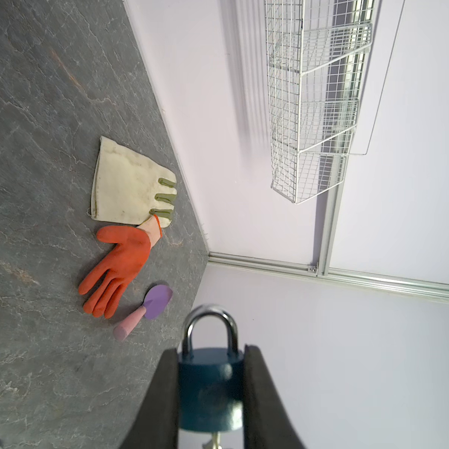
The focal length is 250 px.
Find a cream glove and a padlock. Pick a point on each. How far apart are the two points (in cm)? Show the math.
Cream glove: pixel (133, 186), depth ≈ 49.1 cm
Padlock: pixel (209, 368), depth ≈ 8.3 cm
Gap across the image ≈ 17.5 cm
Depth gap = 49.1 - 8.3 = 40.8 cm
Distance = sqrt(gap across the image^2 + depth gap^2) = sqrt(17.5^2 + 40.8^2) = 44.4 cm
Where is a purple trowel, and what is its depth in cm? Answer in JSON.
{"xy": [159, 295], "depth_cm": 60.4}
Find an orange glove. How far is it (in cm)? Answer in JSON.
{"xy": [123, 263], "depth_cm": 46.0}
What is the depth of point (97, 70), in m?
0.40
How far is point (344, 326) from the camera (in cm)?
74.2
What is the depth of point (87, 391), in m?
0.43
